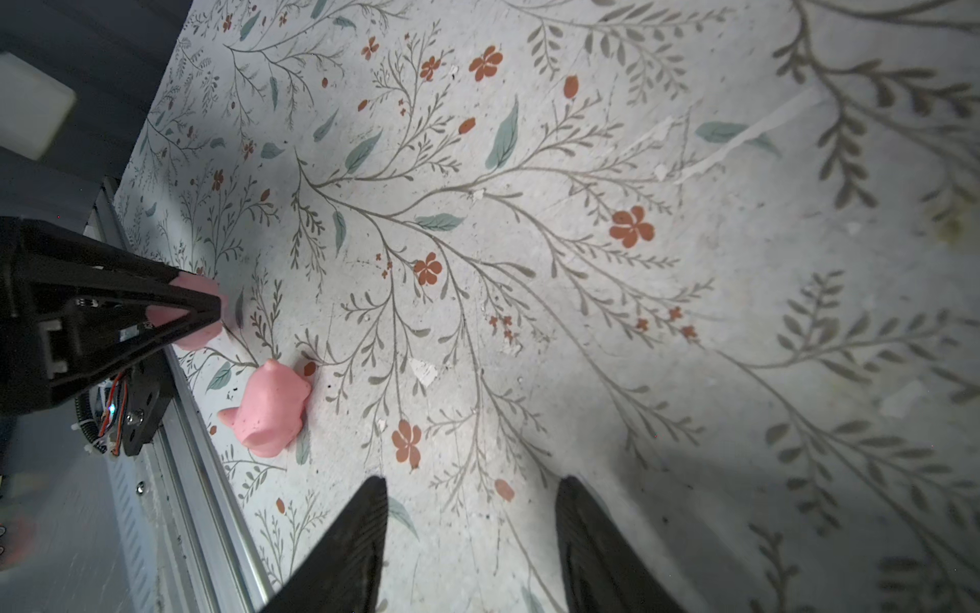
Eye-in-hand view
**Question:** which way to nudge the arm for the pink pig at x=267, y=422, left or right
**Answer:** left

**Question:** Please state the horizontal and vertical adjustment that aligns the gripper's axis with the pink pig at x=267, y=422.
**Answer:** left by 0.100 metres; down by 0.041 metres

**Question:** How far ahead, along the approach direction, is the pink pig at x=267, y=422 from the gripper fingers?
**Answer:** 0.067 metres

